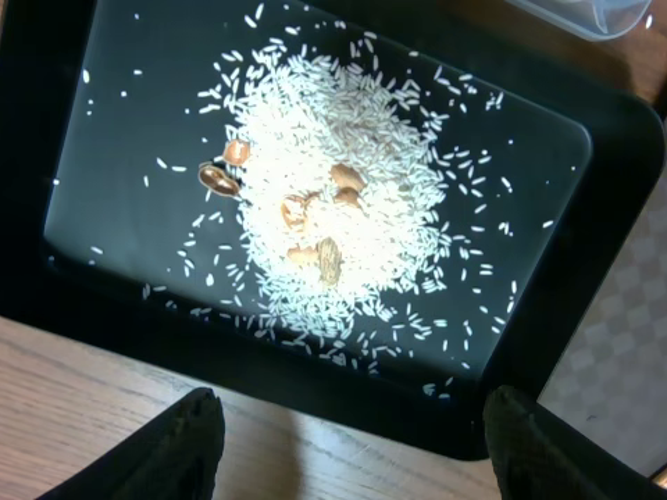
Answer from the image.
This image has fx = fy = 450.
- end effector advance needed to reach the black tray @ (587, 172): 15.4 cm
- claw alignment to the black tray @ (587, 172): Right 12.1 cm and up 0.7 cm
